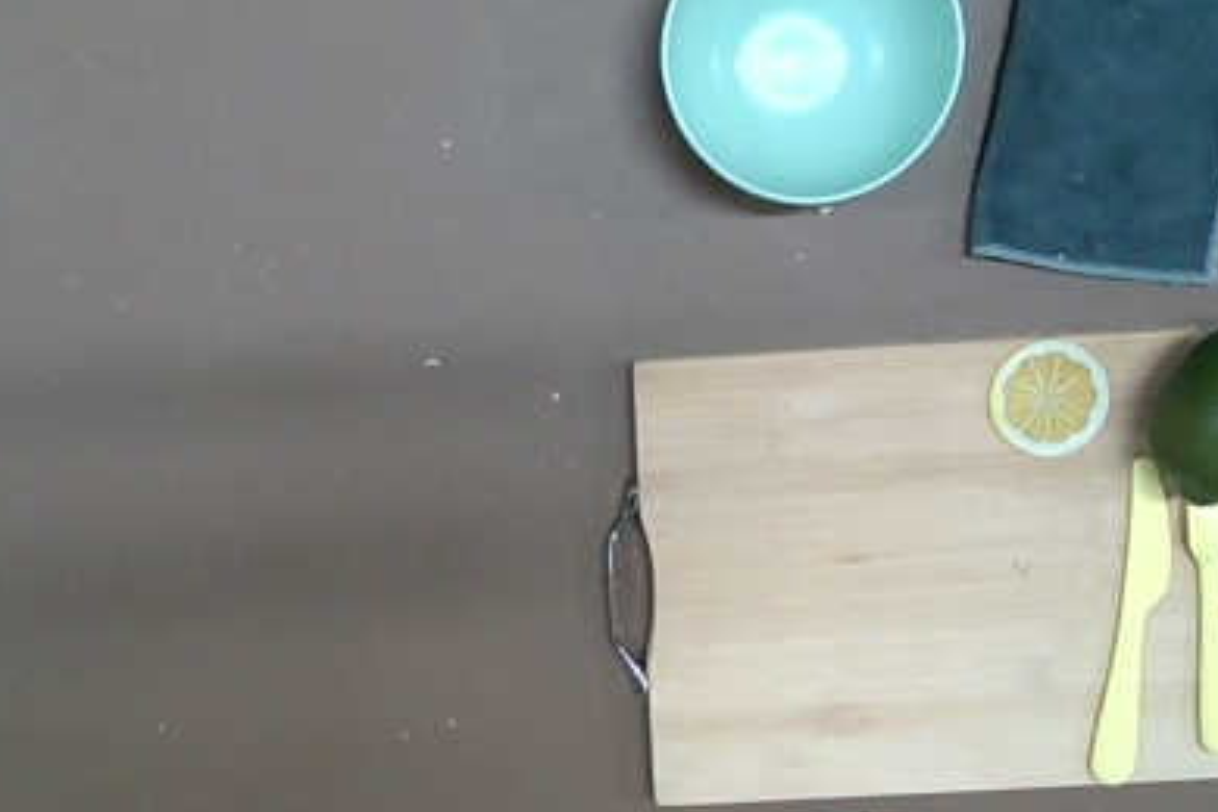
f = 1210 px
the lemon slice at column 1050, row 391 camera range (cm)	59.5
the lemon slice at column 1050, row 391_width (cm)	5.9
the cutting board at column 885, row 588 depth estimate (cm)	61.6
